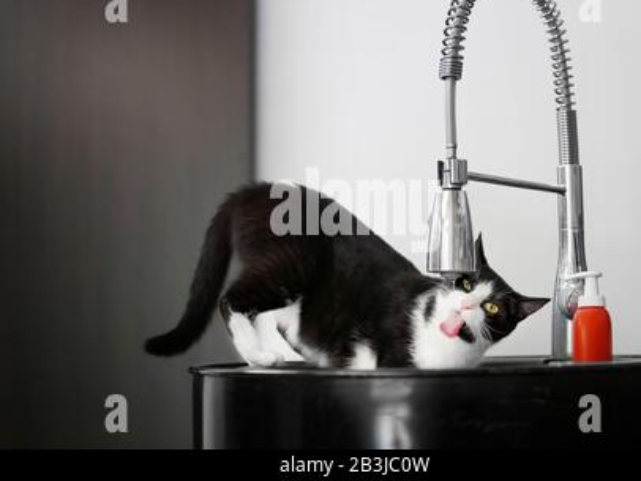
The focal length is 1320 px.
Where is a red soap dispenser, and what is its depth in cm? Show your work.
Position in the image: (591, 324)
Opposite edges: (589, 273), (594, 361)
Apparent span = √((594 - 589)² + (361 - 273)²) = 88 px
Real span ≈ 11.0 cm
Depth = focal length · real span / apparent span = 1320 · 11.0 / 88 = 165.0 cm
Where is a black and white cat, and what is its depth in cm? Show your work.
Position in the image: (335, 294)
Opposite edges: (196, 272), (537, 309)
Apparent span = √((537 - 196)² + (309 - 272)²) = 343 px
Real span ≈ 44.3 cm
Depth = focal length · real span / apparent span = 1320 · 44.3 / 343 = 170.5 cm
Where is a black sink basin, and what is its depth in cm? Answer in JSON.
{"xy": [452, 407], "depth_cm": 138.5}
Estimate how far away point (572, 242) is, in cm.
177.5
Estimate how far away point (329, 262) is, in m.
1.74
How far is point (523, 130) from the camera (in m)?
2.04
